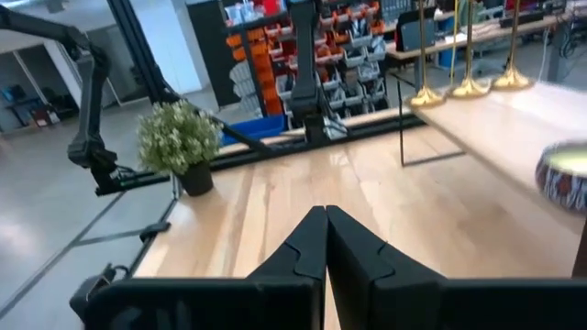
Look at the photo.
Question: Tell me the coordinates of the plant in the camera's frame of reference, where the axes are x right, y up, z backward, in centimetres.
Answer: (-23.5, 6.3, -61.2)

